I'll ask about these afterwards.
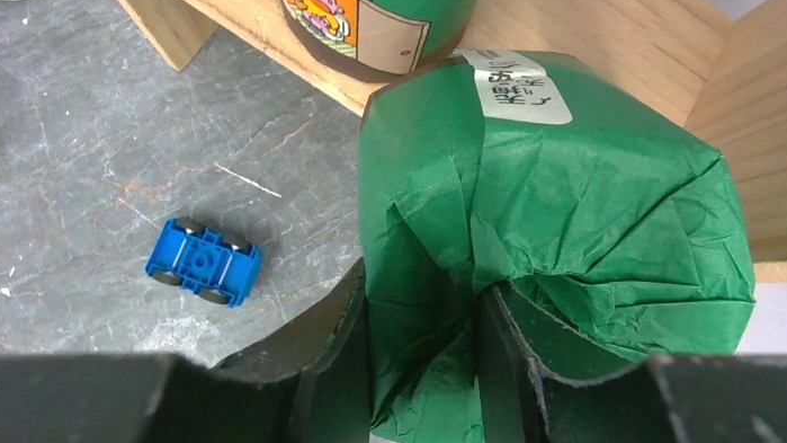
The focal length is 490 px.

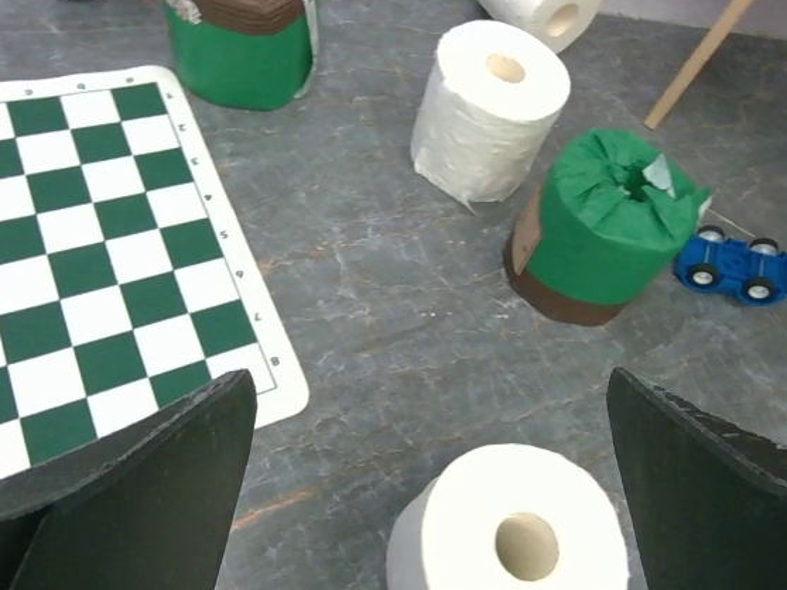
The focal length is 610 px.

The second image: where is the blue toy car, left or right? right
